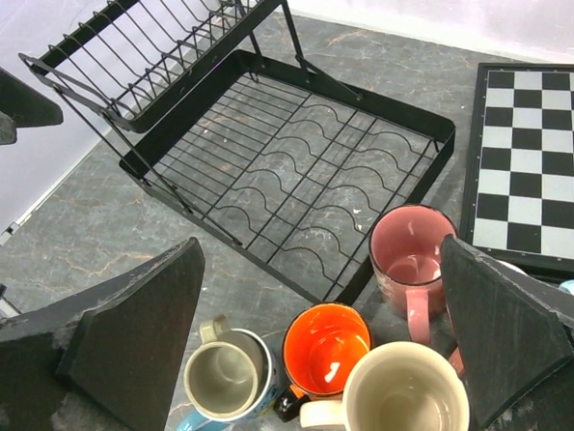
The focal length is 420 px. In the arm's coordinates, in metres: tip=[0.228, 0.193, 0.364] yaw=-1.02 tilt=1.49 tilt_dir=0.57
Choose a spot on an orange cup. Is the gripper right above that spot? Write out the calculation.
Orange cup: at (328, 339)
Going straight down, the gripper lands at: (383, 380)
Offset right in the picture ≈ -0.063 m
Offset up in the picture ≈ 0.060 m
Picture right, in the arm's axes = (cos(yaw), sin(yaw)) = (cos(-1.02), sin(-1.02)) = (0.523, -0.852)
Picture up, in the arm's axes = (-sin(yaw), cos(yaw)) = (0.852, 0.523)
Move = offset right × picture right + offset up × picture up = -0.063 × (0.523, -0.852) + 0.060 × (0.852, 0.523) = (0.018, 0.085) m
New position = tip + move = (0.228, 0.193) + (0.018, 0.085) = (0.246, 0.278) m
Distance to move = √(0.018² + 0.085²) = 0.087 m
Lined up (within 0.02 m)? 0.087 ≥ 0.02, so no
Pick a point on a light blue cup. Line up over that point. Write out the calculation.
Light blue cup: at (268, 396)
Going straight down, the gripper lands at: (383, 380)
Offset right in the picture ≈ -0.106 m
Offset up in the picture ≈ -0.005 m
Picture right, in the arm's axes = (cos(yaw), sin(yaw)) = (cos(-1.02), sin(-1.02)) = (0.523, -0.852)
Picture up, in the arm's axes = (-sin(yaw), cos(yaw)) = (0.852, 0.523)
Move = offset right × picture right + offset up × picture up = -0.106 × (0.523, -0.852) + (-0.005) × (0.852, 0.523) = (-0.060, 0.088) m
New position = tip + move = (0.228, 0.193) + (-0.060, 0.088) = (0.168, 0.281) m
Distance to move = √((-0.060)² + 0.088²) = 0.107 m
Lined up before moving (within 0.02 m)? 0.107 ≥ 0.02, so no
